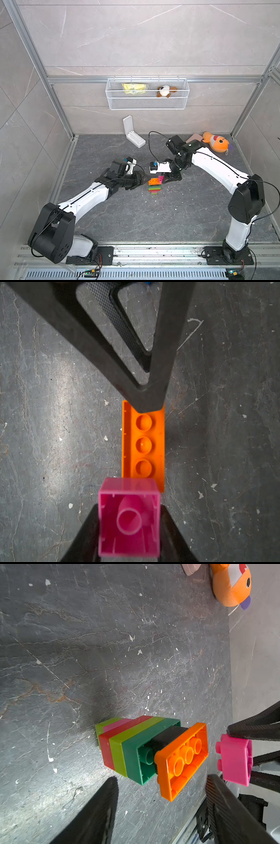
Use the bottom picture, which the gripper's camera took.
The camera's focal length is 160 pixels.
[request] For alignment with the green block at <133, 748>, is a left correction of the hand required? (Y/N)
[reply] Y.
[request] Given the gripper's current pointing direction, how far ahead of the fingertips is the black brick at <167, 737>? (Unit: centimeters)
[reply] 4
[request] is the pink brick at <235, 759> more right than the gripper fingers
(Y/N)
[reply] Y.
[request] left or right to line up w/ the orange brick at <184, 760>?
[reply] right
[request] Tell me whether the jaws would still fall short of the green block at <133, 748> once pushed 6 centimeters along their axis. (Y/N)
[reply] N.
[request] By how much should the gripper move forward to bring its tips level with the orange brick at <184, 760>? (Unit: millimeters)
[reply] 23
